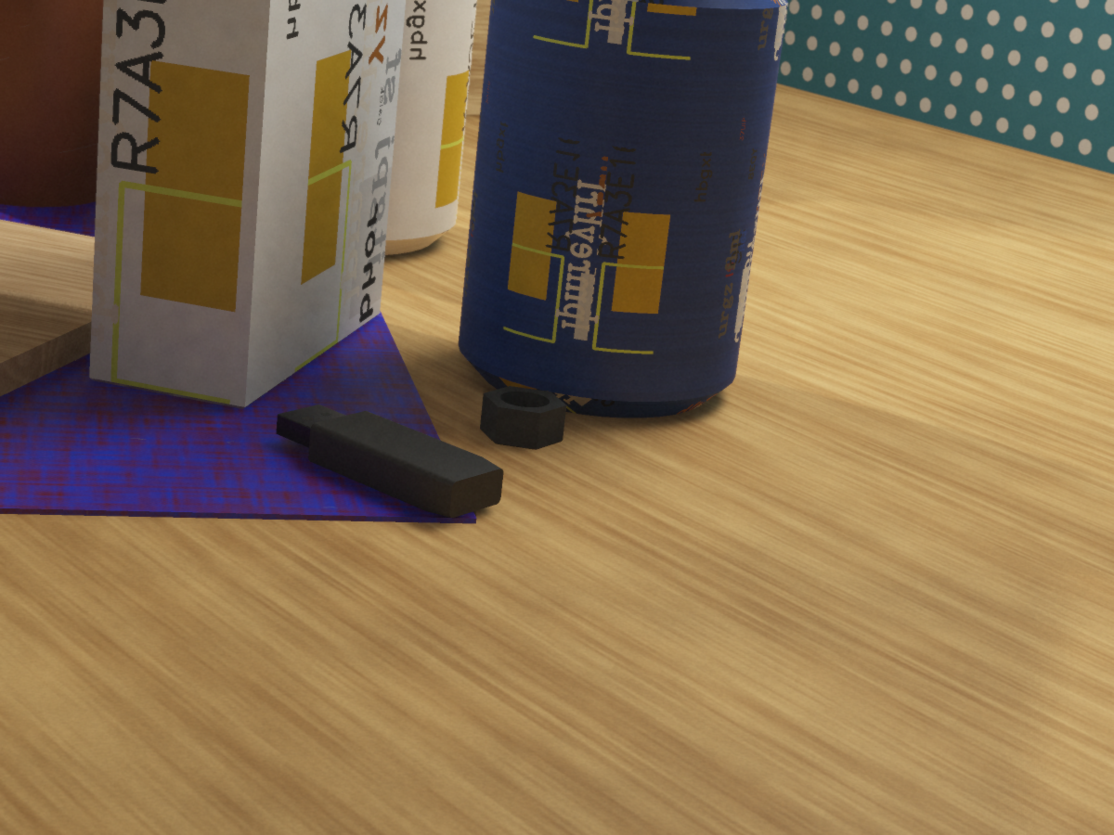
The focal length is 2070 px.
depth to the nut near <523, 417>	44 cm
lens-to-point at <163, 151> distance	44 cm
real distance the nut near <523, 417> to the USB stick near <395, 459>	5 cm
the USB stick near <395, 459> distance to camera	40 cm
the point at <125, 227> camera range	44 cm
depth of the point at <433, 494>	40 cm
